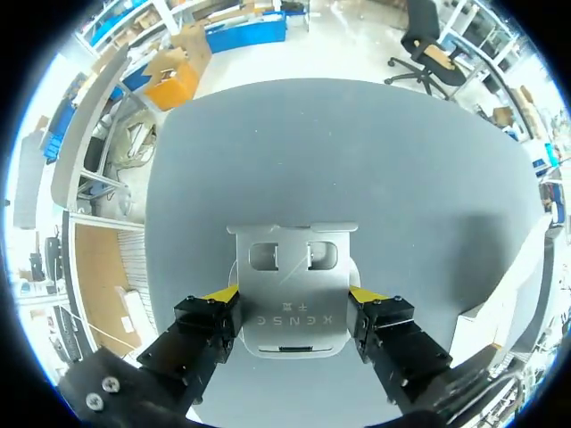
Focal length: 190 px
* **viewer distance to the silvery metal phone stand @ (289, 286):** 98 mm.
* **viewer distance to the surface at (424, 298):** 200 mm.
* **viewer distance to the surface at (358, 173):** 223 mm.
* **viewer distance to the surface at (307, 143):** 230 mm.
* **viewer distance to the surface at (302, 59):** 1118 mm.
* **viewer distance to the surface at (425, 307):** 198 mm.
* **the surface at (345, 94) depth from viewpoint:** 239 mm.
